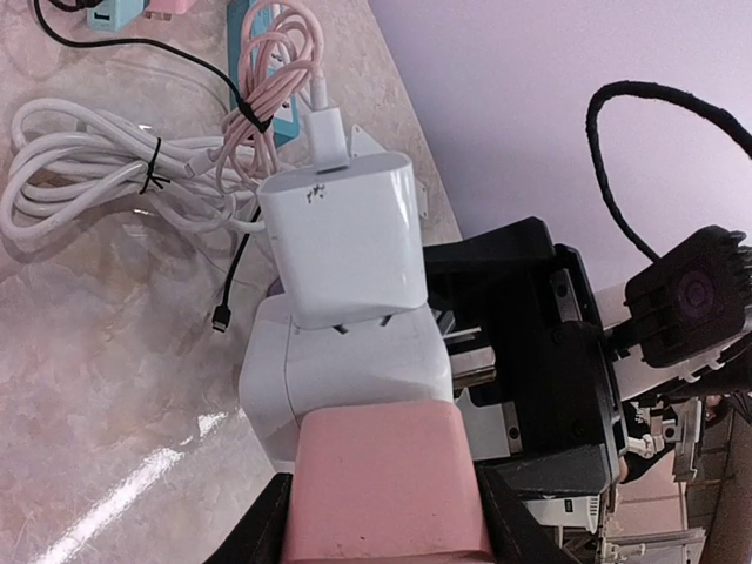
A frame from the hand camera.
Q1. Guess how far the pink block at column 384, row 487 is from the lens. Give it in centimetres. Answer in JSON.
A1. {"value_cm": 7.6}

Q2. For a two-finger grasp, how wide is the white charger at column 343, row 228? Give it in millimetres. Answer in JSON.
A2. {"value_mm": 39}

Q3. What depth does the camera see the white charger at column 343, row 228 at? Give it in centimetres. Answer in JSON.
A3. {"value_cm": 10.5}

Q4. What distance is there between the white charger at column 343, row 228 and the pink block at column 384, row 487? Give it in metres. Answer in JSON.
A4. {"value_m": 0.062}

